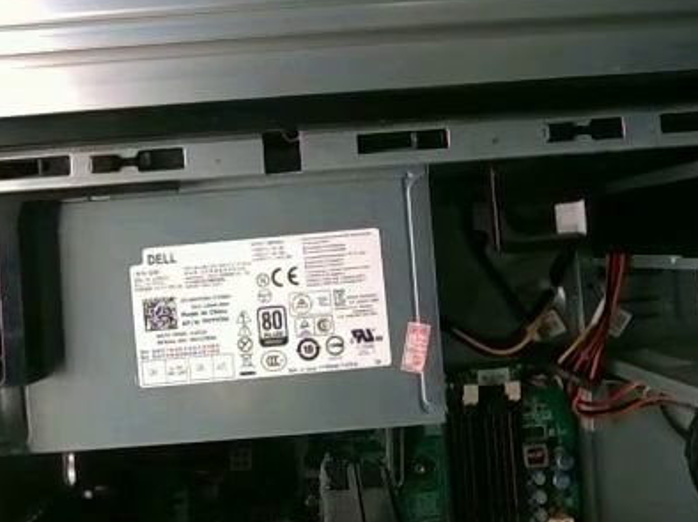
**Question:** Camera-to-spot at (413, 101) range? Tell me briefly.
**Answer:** About 20.8 centimetres from the camera.

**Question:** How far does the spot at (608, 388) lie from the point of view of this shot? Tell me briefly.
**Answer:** Looks like 35.9 centimetres.

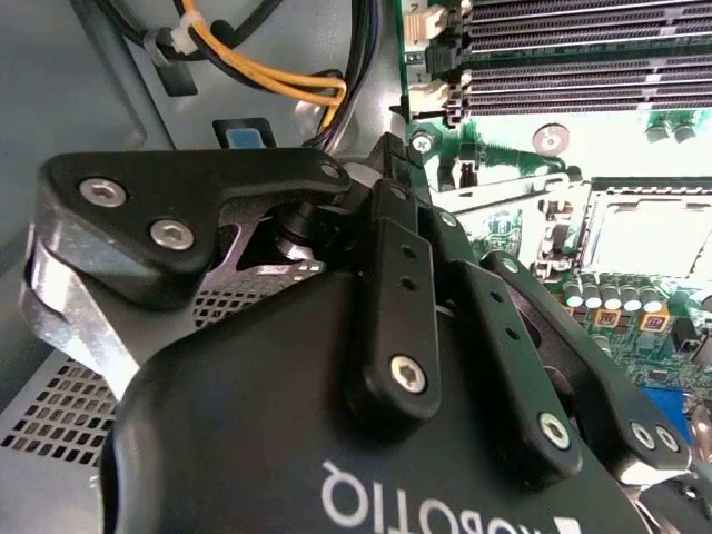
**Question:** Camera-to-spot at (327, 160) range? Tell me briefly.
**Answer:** About 12.3 centimetres from the camera.

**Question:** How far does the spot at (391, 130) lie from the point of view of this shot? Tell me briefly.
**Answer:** Looks like 16.7 centimetres.

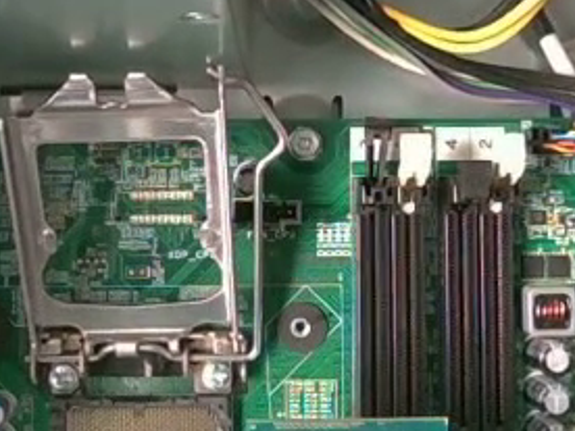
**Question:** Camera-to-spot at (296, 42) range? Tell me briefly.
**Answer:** About 20.5 centimetres from the camera.

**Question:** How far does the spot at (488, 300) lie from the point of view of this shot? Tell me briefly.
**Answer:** Looks like 19.2 centimetres.

